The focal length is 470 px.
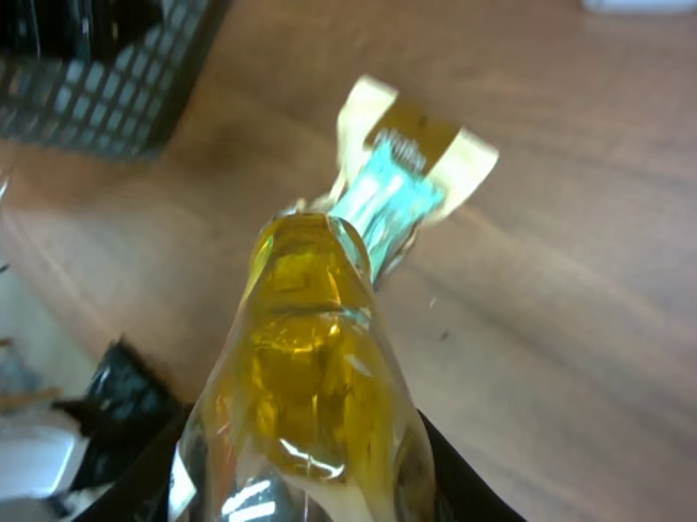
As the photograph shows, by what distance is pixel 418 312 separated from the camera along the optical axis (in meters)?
0.465

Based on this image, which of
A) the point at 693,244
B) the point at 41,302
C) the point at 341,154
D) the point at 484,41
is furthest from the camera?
the point at 41,302

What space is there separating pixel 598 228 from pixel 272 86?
38.7 cm

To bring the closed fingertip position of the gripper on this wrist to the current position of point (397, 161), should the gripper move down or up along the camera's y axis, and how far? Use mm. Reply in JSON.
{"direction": "up", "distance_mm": 123}

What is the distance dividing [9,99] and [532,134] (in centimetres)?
48.4

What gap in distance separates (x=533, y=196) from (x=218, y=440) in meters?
0.410

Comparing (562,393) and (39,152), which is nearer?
(562,393)

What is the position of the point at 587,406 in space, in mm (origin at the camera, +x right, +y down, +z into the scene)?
(195, 120, 399)

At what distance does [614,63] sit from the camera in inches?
16.27

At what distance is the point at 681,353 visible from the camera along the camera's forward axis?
1.234ft

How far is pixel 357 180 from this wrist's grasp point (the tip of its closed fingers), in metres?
0.350

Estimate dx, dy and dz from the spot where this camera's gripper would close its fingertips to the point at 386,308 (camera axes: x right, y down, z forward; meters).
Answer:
(0.045, 0.013, 0.384)

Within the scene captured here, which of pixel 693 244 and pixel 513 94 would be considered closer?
pixel 693 244

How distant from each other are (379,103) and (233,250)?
9.72 inches

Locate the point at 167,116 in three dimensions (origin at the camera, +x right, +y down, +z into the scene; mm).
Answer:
(-236, -188, 595)

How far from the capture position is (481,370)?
43.6 cm

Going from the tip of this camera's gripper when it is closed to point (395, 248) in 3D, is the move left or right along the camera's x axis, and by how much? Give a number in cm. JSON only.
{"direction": "right", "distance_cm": 5.2}

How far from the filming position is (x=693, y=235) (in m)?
0.380

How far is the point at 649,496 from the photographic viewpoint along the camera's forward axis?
0.376 m

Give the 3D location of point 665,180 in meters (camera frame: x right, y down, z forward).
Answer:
(0.252, -0.064, 0.391)

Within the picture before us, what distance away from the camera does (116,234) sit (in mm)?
663

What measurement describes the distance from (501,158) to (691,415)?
9.93 inches

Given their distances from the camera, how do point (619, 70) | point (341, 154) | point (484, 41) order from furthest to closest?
point (341, 154)
point (484, 41)
point (619, 70)

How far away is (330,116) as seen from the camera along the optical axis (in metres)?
0.526

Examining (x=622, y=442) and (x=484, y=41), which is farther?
(x=484, y=41)

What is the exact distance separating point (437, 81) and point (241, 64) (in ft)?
0.853

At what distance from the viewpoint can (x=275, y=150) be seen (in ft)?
1.815
